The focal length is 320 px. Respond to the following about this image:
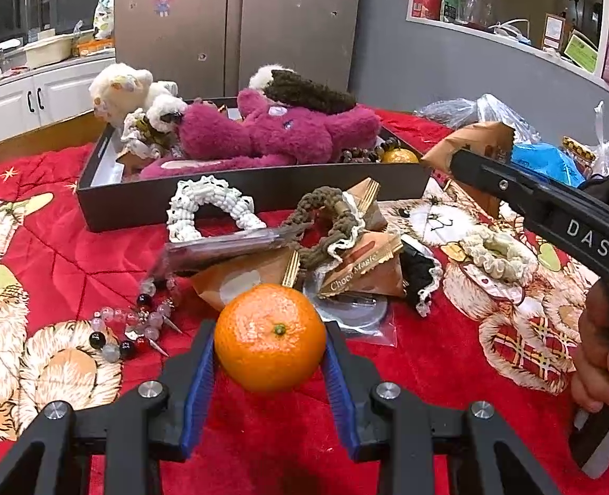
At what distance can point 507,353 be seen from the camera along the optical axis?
0.175 metres

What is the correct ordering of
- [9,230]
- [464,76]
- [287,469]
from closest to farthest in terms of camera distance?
1. [287,469]
2. [9,230]
3. [464,76]

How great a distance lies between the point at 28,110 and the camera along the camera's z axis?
1012mm

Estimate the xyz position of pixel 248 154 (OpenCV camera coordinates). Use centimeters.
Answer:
(-4.7, -7.9, 26.4)

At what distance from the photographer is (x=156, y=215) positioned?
0.732 ft

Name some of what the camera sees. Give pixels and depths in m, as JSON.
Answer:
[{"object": "dark shallow box", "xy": [254, 188], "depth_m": 0.239}, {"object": "magenta plush bear", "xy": [276, 131], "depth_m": 0.259}, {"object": "red bear-print blanket", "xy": [28, 248], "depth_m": 0.185}, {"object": "mandarin", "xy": [270, 338], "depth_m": 0.094}, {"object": "brown braided scrunchie", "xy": [322, 215], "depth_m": 0.235}, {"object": "white crocheted scrunchie", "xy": [210, 204], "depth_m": 0.226}]

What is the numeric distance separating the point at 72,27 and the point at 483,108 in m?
1.909

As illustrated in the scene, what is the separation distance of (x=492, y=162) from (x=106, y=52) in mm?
1595

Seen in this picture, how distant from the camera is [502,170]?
0.143m

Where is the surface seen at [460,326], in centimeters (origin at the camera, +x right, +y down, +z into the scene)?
(10.4, 5.1, 19.2)

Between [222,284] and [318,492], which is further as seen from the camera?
[222,284]

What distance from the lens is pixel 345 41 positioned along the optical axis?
3.553 ft

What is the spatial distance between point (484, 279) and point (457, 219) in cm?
8.5

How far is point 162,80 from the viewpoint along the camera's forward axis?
93.6cm

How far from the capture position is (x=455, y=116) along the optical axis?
0.595 m

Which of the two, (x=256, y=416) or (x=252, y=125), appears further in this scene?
(x=252, y=125)

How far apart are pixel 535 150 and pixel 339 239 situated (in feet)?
1.286

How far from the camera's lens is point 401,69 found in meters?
0.994
